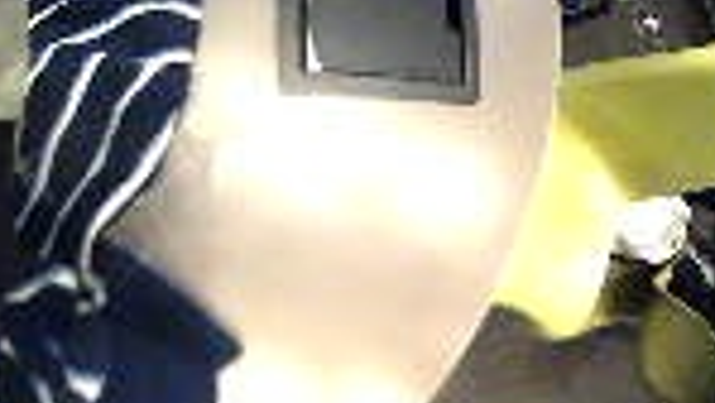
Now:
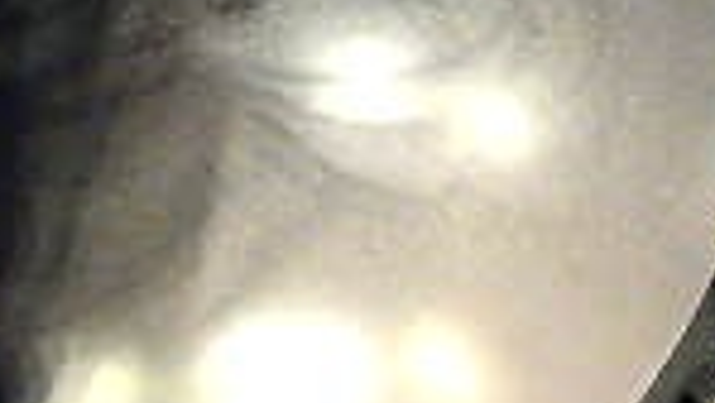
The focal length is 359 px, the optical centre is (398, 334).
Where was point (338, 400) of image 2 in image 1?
[293, 324]
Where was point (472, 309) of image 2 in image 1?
[339, 298]
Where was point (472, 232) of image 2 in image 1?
[338, 273]
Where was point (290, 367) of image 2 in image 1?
[280, 309]
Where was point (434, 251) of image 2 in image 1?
[326, 278]
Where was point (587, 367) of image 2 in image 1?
[397, 331]
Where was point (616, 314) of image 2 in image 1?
[408, 309]
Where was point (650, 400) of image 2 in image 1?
out of view
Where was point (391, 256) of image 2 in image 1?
[312, 278]
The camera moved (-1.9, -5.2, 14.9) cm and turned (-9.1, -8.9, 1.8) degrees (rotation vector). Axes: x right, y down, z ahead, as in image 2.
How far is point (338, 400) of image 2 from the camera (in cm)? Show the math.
Same point in image 1: (293, 324)
Lens distortion: small
With the camera's turn undone = (293, 324) rotated by (9.1, 8.9, -1.8) degrees = (349, 270)
Shift in y = 270 − 400 = -130 px
Pixels from centre = 270 − 334 = -64 px
Depth = (focal length × move down − pixels from centre × move ahead) / shift = (359 × (-5.2) − (-64) × 14.9) / (-130) = (-1866.8 − (-953.6)) / (-130) = -913.2 / (-130) = 7.0 cm
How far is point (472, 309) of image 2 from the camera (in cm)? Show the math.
Same point in image 1: (339, 298)
Lens distortion: small
With the camera's turn undone = (339, 298) rotated by (9.1, 8.9, -1.8) degrees = (393, 241)
Shift in x = 393 − 472 = -79 px
Pixels from centre = 393 − 398 = -5 px
Depth = (focal length × move right − pixels from centre × move ahead) / shift = (359 × (-1.9) − (-5) × 14.9) / (-79) = (-682.1 − (-74.5)) / (-79) = -607.6 / (-79) = 7.7 cm
